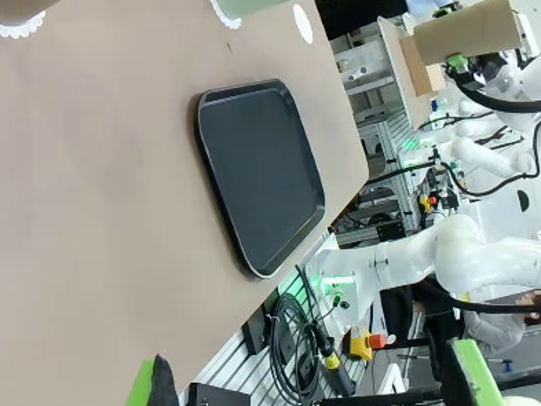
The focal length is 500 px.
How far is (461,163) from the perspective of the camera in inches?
102.28

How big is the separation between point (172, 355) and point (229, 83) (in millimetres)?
408

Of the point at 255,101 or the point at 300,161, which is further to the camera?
the point at 300,161

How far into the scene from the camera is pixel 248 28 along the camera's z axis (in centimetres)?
82.0

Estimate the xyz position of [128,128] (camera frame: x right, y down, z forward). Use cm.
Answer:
(-14.9, -7.8, 50.2)

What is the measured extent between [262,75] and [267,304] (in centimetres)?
43.3

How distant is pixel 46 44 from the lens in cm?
41.7

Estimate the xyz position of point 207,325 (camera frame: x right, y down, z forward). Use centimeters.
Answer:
(-7.2, 13.8, 54.6)

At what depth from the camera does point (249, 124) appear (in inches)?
29.03

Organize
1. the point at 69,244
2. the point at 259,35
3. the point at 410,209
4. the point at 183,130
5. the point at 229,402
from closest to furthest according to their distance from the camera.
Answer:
the point at 69,244, the point at 183,130, the point at 229,402, the point at 259,35, the point at 410,209

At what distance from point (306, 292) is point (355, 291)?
0.437 feet

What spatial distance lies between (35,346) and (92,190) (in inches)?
6.16

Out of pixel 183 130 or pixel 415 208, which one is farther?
pixel 415 208

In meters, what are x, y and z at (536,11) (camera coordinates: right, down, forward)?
(2.697, -1.964, 4.301)

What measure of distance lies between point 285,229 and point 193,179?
225 mm

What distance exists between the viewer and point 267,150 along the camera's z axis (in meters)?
0.77

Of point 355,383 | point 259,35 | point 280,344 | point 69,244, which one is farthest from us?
point 355,383

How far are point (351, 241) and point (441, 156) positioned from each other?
689mm

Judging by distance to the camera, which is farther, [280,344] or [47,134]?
[280,344]

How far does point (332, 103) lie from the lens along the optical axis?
3.740 feet

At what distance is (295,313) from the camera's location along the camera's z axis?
41.13 inches

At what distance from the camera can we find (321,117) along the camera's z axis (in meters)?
1.05

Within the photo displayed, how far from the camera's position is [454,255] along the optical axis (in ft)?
3.36
